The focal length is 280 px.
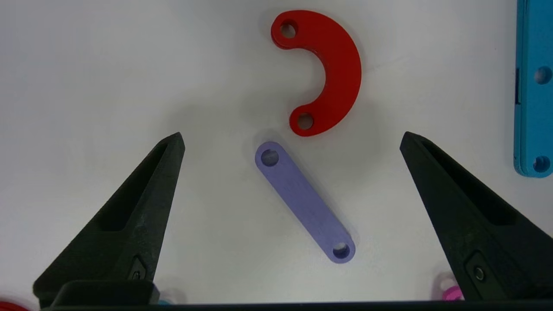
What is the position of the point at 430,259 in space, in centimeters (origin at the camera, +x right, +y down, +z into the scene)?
(9.9, 6.7, 17.5)

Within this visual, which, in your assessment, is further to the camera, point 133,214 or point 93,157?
point 93,157

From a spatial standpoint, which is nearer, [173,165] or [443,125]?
[173,165]

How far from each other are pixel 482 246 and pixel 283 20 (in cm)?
13.3

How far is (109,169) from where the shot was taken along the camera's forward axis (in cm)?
16.8

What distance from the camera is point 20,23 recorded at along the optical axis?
15.9 centimetres

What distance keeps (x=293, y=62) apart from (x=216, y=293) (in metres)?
0.151

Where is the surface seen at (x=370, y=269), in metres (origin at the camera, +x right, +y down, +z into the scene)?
(0.061, 0.074, 0.176)

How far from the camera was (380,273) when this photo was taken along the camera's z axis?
17.6 centimetres

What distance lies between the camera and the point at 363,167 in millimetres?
168

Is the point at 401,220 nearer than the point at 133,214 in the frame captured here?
No

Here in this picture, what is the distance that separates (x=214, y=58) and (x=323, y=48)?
6.2 cm

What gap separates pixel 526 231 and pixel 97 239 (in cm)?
11.1

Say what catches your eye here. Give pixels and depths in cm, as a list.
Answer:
- short purple bar (305, 201): 16.3 cm

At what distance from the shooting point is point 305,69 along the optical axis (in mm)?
161

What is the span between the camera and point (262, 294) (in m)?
0.178

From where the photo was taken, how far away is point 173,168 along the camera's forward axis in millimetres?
112

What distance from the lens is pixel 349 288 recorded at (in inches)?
6.97
